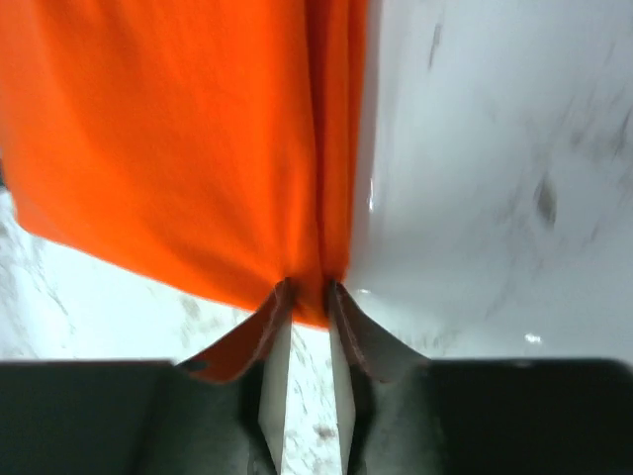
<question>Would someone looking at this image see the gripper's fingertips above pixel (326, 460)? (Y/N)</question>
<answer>Y</answer>
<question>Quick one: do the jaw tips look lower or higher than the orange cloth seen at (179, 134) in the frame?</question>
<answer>lower</answer>
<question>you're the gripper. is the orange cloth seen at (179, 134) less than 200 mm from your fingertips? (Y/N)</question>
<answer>Y</answer>
